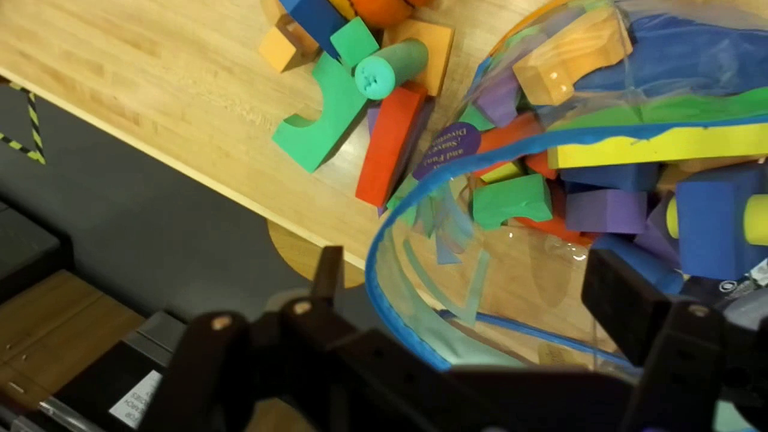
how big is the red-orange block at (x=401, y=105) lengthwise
14.9 centimeters
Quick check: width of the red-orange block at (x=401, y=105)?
4.0 centimeters
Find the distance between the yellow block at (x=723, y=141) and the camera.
32.5 centimeters
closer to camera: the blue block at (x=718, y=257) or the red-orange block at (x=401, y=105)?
The blue block
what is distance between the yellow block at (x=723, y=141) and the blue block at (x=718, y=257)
8.5 centimeters
